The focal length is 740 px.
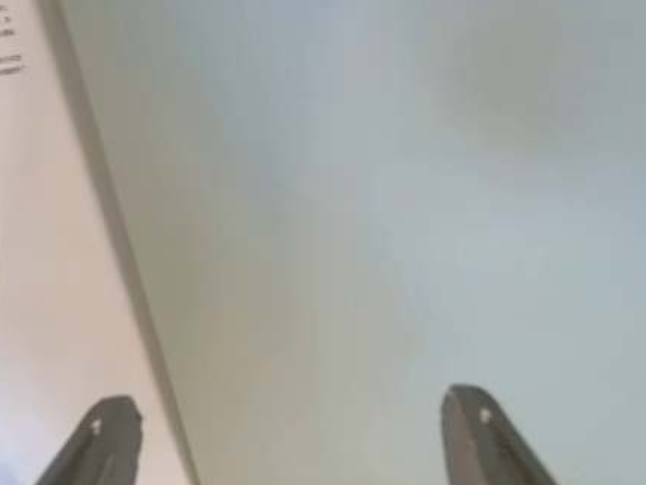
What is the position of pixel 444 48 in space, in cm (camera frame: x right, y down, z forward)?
(6.2, -9.9, 39.5)

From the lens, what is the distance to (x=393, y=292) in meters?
0.466

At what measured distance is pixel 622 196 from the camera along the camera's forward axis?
0.423 m

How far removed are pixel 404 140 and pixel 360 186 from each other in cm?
3.6

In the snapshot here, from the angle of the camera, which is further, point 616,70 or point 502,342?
point 502,342

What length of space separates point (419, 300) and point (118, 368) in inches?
8.62

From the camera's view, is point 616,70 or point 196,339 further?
point 196,339

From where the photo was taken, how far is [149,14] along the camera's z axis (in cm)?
39.9

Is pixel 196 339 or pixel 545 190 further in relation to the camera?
pixel 196 339

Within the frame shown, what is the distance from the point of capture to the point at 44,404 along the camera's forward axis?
0.537m

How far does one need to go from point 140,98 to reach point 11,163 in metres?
0.096

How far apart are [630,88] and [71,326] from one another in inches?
14.75

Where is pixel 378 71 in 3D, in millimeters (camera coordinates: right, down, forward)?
(29, -89, 403)

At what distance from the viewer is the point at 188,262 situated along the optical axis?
468mm

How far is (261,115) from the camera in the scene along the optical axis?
1.376 ft

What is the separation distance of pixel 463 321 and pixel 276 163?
0.156 m

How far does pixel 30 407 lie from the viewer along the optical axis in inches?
21.27

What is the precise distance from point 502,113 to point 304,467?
29.5cm

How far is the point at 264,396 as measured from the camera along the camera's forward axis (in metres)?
0.514

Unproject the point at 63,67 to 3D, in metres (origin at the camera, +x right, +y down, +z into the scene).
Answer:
(-0.146, -0.098, 0.419)

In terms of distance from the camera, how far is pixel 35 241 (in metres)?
0.470
